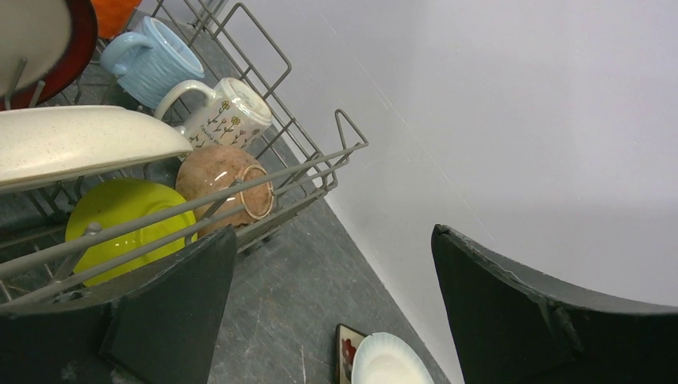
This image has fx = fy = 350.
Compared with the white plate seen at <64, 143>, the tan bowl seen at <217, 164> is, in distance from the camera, farther.
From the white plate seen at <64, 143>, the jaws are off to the right as seen in the photo.
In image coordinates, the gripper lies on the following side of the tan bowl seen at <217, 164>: right.
